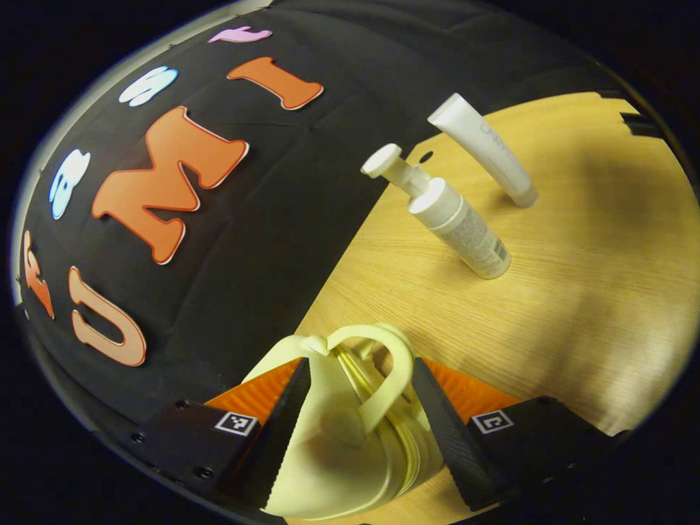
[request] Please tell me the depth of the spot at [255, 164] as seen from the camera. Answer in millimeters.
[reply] approximately 432 millimeters
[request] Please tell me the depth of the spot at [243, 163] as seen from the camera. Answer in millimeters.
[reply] approximately 423 millimeters
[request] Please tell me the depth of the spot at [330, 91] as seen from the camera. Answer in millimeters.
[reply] approximately 445 millimeters
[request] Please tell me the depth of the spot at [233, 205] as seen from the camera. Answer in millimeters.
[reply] approximately 431 millimeters
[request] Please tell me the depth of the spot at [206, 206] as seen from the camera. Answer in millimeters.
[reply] approximately 408 millimeters
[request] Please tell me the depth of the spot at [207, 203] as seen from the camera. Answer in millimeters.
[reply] approximately 407 millimeters
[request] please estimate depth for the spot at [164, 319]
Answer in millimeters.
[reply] approximately 386 millimeters
